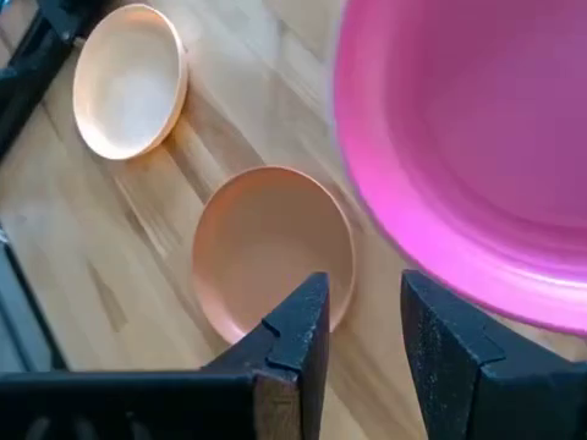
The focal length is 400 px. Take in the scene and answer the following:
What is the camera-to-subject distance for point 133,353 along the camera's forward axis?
0.505 meters

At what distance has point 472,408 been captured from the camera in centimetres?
6.1

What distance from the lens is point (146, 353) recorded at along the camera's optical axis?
1.623 feet

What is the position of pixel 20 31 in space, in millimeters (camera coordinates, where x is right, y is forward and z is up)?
(-419, 643, 291)

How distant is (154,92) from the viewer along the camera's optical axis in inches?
19.60

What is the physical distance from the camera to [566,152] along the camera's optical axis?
0.494 ft

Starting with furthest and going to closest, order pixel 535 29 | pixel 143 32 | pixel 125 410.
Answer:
1. pixel 143 32
2. pixel 535 29
3. pixel 125 410

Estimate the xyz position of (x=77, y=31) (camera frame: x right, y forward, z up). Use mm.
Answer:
(-282, 543, 249)

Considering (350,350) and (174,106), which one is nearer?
(350,350)

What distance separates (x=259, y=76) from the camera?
0.424 m

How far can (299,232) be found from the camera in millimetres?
395

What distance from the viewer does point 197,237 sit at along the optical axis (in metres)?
0.437

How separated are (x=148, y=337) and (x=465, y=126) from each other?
450 mm

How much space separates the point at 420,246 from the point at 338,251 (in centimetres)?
21.9

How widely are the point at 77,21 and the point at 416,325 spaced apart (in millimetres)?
616

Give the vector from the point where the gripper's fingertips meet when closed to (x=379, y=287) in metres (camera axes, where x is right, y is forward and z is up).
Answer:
(0.059, 0.246, -0.043)

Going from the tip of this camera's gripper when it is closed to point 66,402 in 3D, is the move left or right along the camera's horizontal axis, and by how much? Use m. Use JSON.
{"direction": "left", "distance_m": 0.040}

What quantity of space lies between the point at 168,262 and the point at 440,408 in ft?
1.455

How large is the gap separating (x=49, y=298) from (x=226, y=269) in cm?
32.0

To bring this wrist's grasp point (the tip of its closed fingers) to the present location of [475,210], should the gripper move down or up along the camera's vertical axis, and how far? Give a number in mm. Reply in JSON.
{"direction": "up", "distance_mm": 23}

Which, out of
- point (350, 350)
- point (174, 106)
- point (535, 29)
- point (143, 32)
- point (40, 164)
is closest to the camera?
point (535, 29)

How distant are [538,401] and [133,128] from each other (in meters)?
0.538

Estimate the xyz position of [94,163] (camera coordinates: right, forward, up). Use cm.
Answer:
(-26.4, 55.0, 7.6)

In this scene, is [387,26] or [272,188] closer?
[387,26]

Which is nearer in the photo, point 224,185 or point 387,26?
point 387,26

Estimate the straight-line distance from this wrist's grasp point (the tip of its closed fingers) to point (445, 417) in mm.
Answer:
41

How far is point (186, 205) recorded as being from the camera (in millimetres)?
469
